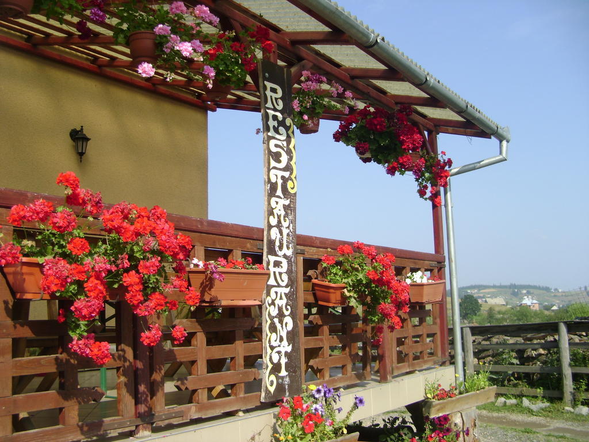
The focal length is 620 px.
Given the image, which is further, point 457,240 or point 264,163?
point 457,240

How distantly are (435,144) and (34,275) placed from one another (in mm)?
5820

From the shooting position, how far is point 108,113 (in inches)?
296

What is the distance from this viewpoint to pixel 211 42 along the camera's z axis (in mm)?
4668

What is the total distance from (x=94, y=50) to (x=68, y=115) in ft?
2.64

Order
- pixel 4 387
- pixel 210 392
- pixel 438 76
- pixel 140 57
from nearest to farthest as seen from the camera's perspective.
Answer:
pixel 4 387 → pixel 140 57 → pixel 210 392 → pixel 438 76

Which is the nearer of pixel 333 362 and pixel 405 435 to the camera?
pixel 333 362

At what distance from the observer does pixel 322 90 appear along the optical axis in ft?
20.4

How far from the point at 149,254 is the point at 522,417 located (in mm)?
8700

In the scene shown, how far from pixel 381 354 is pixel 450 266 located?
220 centimetres

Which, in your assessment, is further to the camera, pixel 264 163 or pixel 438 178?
pixel 438 178

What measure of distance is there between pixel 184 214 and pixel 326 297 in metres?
3.59

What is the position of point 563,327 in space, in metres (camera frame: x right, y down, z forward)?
(4.57, 1.81, 10.51)

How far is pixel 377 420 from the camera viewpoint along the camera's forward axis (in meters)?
12.1

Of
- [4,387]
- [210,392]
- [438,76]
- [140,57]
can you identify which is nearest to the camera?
[4,387]

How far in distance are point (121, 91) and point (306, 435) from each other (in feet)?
16.5

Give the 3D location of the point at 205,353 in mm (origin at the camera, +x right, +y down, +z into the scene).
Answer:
(-611, 905, 4230)

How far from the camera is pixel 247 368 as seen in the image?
19.1ft

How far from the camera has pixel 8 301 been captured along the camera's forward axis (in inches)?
125

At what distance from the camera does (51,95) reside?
22.8ft

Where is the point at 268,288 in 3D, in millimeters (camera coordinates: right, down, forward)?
(-198, 507, 4691)

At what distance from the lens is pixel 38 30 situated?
6.53 m

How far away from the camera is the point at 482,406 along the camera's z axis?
445 inches
